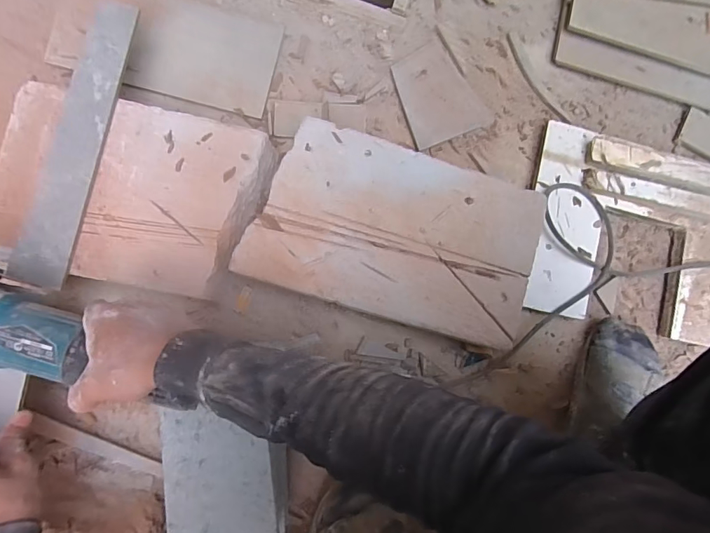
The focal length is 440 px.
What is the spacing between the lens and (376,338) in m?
0.571

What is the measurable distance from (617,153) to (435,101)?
252 millimetres

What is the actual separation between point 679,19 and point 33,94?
0.835 metres

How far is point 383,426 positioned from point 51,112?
49.1cm

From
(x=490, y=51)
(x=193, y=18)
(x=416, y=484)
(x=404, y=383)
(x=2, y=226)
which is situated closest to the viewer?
(x=416, y=484)

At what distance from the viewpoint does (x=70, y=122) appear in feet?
1.606

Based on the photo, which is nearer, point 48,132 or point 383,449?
point 383,449

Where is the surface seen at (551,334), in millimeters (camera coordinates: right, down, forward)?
(268, 93, 589)

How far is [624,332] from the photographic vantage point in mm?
556

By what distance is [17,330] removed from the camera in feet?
1.238

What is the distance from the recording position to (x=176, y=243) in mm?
493

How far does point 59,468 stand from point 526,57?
781 millimetres

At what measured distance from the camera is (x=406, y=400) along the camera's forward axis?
10.64 inches

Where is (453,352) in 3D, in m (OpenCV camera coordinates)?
(0.129, 0.112, 0.572)

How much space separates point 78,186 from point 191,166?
11.5 centimetres

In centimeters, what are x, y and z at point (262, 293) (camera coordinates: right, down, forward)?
(-11.5, 3.4, 56.3)

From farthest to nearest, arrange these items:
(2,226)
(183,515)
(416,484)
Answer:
(2,226)
(183,515)
(416,484)

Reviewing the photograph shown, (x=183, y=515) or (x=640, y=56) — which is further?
(x=640, y=56)

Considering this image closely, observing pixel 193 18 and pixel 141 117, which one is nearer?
pixel 141 117

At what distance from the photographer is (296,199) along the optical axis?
1.655ft

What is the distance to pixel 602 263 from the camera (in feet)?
1.879

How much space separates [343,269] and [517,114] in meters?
0.345

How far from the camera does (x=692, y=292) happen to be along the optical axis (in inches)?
23.03
